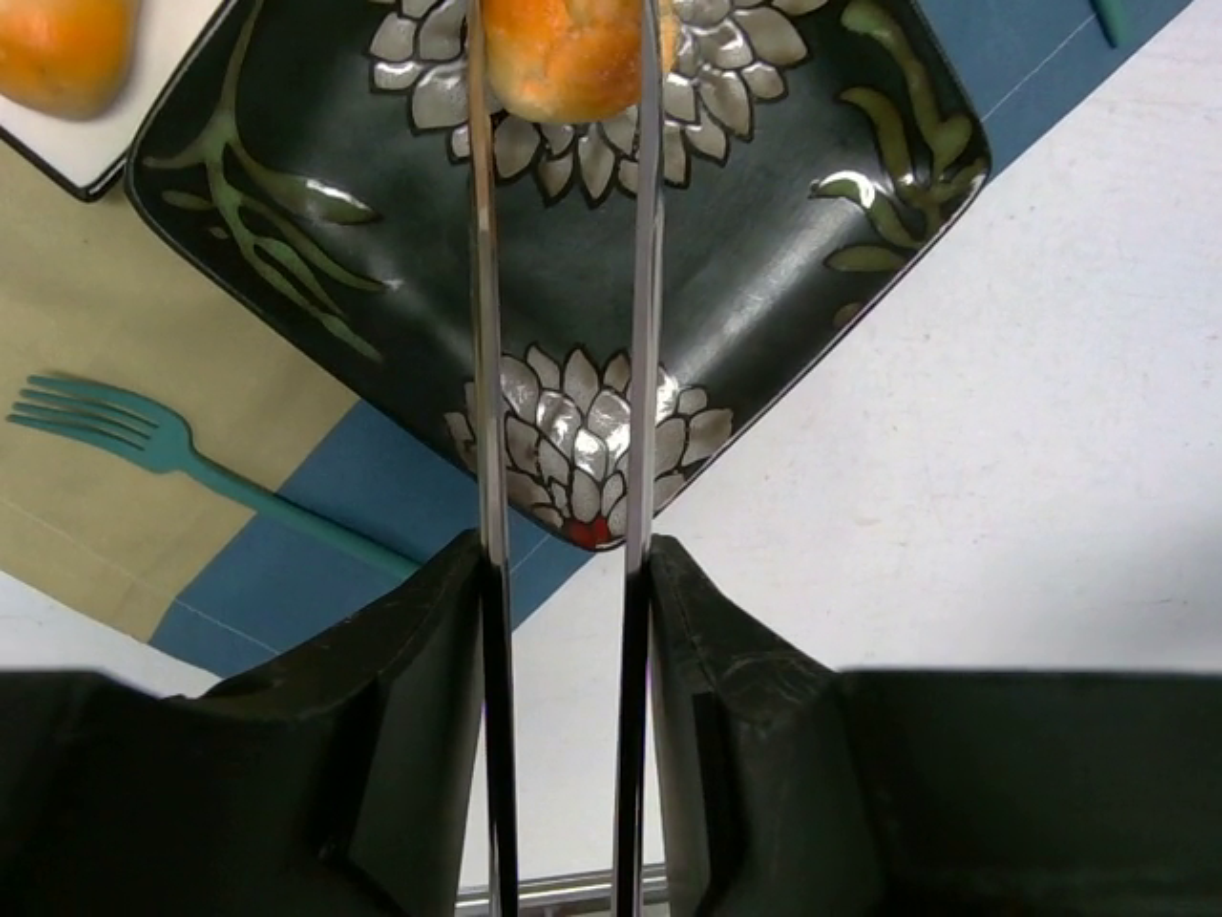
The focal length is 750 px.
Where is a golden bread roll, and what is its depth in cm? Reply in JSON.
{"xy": [564, 48], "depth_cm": 17.7}
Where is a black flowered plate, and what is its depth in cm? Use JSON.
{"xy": [783, 230], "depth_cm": 24.8}
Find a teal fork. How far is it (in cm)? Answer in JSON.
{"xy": [155, 449], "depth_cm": 24.6}
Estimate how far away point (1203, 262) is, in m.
0.304
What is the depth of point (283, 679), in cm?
7.7
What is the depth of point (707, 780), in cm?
6.4
